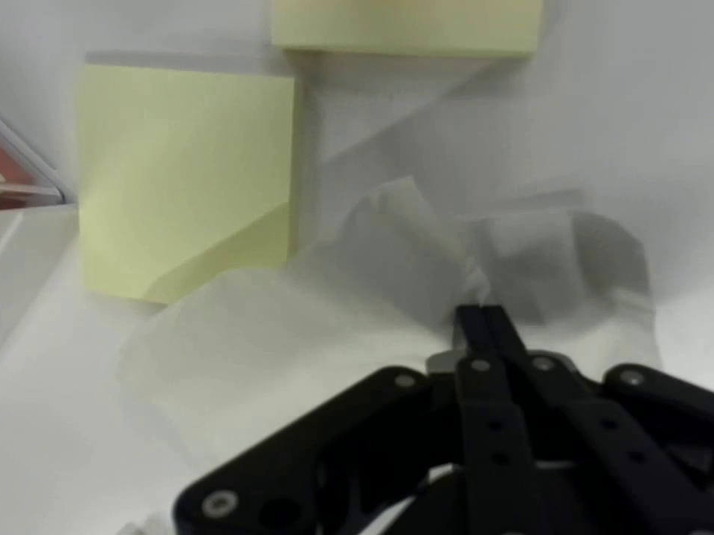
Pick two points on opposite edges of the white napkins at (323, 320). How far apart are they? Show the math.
Actual size: about 18.2 cm
Opposite edges: (118, 367), (642, 247)
Size in pixels = sqrt((642 - 118)^2 + (367 - 247)^2) = 538 px
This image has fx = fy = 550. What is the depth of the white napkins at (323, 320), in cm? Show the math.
Depth = focal length * actual size / size in pixels = 550 * 18.2 / 538 = 18.6 cm
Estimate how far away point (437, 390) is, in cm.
12.7
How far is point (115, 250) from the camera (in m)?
0.187
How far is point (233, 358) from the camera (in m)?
0.183
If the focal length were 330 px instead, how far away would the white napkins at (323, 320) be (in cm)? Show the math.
Depth = focal length * actual size / size in pixels = 330 * 18.2 / 538 = 11.2 cm
